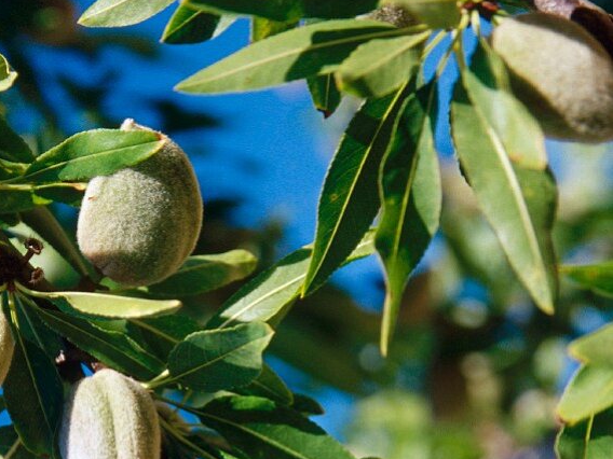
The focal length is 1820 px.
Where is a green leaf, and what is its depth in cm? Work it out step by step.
Pixel: (409, 198)
Opposite edges: (385, 352), (425, 85)
Span in pixels = √((425 - 385)² + (352 - 85)²) = 270 px
Physical span ≈ 5.9 cm
Distance = focal length × physical span / span in pixels = 1820 × 5.9 / 270 = 39.8 cm
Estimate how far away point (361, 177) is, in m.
0.42
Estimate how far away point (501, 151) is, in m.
0.37
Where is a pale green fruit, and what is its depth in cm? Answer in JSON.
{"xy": [111, 447], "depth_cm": 41.6}
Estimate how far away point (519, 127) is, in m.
0.36
